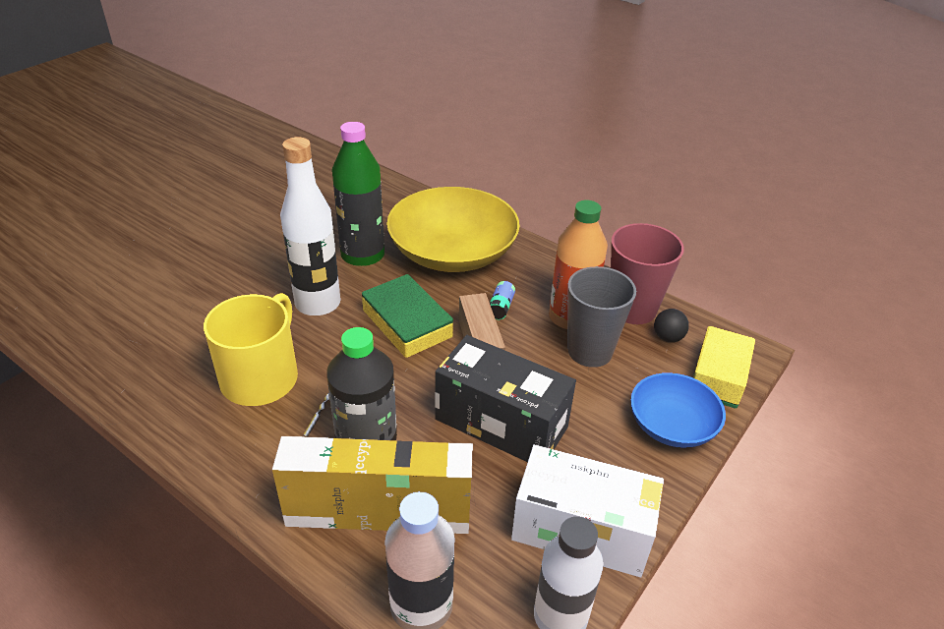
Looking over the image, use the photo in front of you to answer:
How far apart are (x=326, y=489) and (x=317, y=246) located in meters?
0.326

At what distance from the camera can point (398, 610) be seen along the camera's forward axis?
654mm

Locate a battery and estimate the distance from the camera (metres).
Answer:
(501, 299), 0.977 metres

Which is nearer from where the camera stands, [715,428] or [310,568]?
[310,568]

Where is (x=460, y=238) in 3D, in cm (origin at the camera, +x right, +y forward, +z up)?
(-1.7, 111.2, 11.2)

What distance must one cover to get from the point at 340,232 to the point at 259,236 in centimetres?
14.8

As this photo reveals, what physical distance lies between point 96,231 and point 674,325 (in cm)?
82.4

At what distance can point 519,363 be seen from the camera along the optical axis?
0.815 meters

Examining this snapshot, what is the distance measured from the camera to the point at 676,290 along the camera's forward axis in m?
2.093

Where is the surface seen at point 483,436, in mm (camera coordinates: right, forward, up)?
(12, 826, -133)

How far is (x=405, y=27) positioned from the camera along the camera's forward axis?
3481 mm

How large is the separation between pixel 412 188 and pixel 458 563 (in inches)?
26.34

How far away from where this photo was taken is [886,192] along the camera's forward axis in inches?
99.17

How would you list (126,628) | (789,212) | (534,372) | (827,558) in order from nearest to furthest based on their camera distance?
(534,372) < (126,628) < (827,558) < (789,212)

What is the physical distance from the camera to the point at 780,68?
3.259 metres

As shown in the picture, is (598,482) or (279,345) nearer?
(598,482)

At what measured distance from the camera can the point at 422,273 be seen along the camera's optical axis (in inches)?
41.44

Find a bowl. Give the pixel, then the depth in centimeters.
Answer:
(452, 228), 112.8 centimeters

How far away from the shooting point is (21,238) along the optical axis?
42.73 inches
